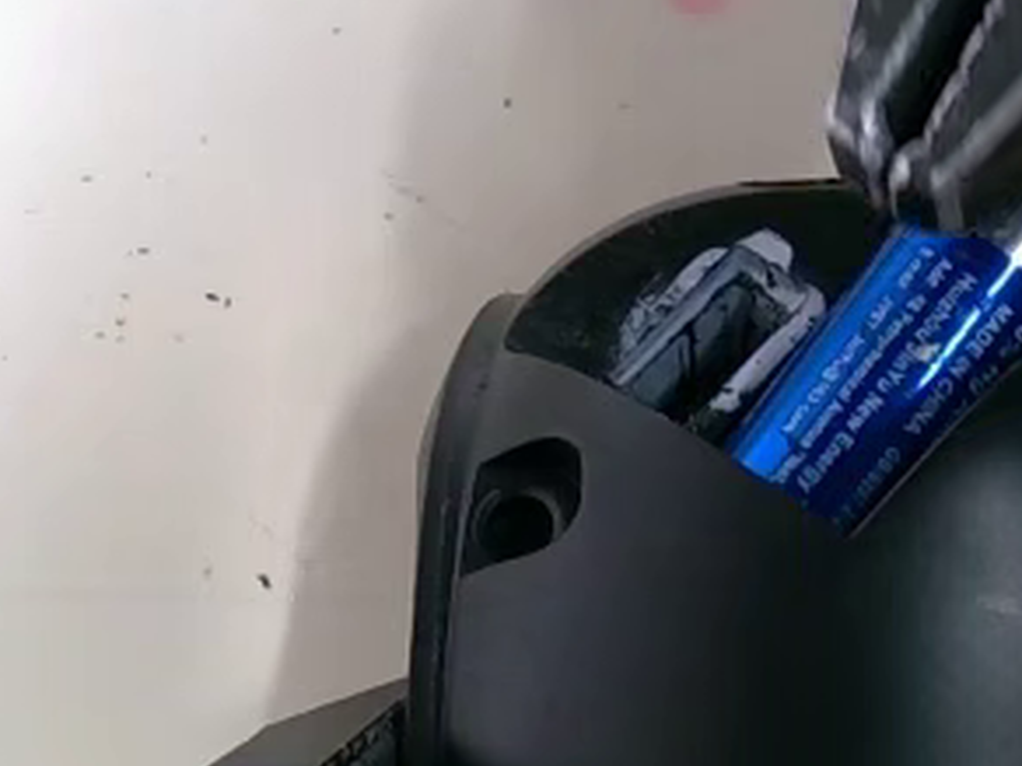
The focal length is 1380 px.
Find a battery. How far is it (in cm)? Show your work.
Pixel: (950, 309)
Opposite edges: (865, 273), (982, 394)
Size in pixels = √((982 - 865)² + (394 - 273)²) = 168 px
True size ≈ 1.1 cm
Depth = focal length · true size / size in pixels = 1380 · 1.1 / 168 = 9.0 cm
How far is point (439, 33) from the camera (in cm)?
13.6
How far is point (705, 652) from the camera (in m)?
0.085
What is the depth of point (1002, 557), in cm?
8.7
